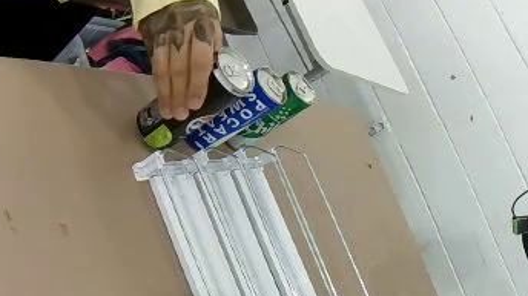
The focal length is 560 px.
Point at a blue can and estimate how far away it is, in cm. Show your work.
Position in the image: (207, 132)
Edges: (195, 148), (279, 78)
Size in the image = sqrt((279 - 195)**2 + (148 - 78)**2) = 109 px
Physical size ~ 13.0 cm
Distance from the camera = focal length * physical size / size in the image = 560 * 13.0 / 109 = 66.8 cm
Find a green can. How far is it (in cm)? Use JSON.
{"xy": [300, 89], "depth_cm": 67.8}
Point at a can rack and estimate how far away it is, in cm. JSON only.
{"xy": [249, 278], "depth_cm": 65.8}
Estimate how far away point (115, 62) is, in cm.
173.7
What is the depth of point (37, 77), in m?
0.52
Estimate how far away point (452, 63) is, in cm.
205.3
